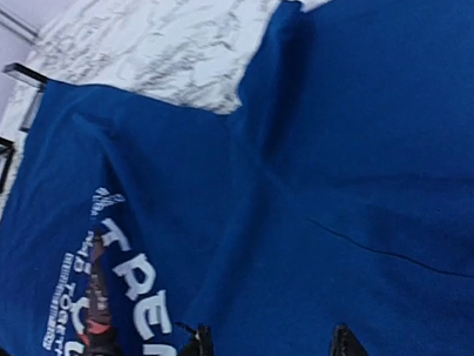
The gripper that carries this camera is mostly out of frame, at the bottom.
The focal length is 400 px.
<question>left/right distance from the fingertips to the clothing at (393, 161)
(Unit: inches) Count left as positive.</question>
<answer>-2.4</answer>
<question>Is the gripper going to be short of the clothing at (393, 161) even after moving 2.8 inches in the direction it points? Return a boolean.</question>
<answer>True</answer>
